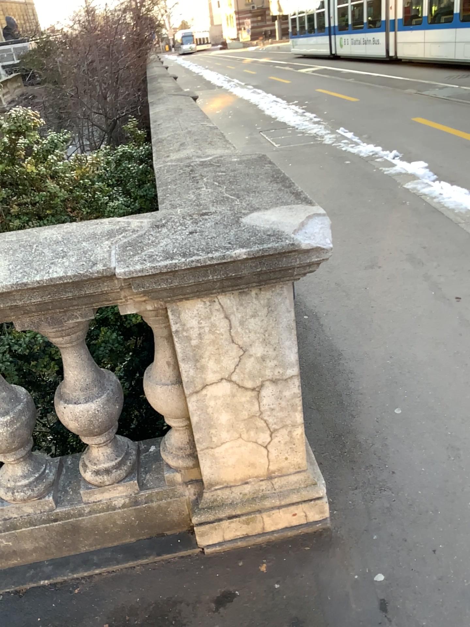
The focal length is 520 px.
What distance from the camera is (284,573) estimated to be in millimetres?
1616

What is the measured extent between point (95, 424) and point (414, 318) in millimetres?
1948

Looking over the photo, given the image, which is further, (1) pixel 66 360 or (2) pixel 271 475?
(2) pixel 271 475

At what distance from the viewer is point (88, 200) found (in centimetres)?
295

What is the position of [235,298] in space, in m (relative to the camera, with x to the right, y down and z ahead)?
(0.00, -0.02, 1.37)

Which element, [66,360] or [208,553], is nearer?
[66,360]

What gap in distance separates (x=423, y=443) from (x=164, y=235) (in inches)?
54.1

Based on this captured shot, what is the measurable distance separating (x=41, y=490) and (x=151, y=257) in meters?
0.96

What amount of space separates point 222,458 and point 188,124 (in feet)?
6.41

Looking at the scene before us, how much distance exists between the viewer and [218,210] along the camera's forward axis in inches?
53.9

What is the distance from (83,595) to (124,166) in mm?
2278

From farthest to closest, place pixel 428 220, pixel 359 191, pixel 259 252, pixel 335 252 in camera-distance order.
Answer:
pixel 359 191
pixel 428 220
pixel 335 252
pixel 259 252

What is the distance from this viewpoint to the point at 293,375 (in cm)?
154

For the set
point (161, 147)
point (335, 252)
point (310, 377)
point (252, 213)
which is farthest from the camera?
point (335, 252)

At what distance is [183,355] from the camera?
146 centimetres

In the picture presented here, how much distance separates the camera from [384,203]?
4.59 m

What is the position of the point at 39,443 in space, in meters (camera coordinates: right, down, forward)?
(-1.02, 0.72, 2.72)

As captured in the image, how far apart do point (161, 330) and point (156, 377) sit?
0.60 ft

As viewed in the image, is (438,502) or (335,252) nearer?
(438,502)

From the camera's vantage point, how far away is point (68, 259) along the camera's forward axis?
1217mm

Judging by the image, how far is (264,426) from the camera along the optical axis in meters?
1.59

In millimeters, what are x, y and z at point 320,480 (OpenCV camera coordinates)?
(294, 586, 1751)

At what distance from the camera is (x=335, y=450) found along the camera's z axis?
2.04 metres
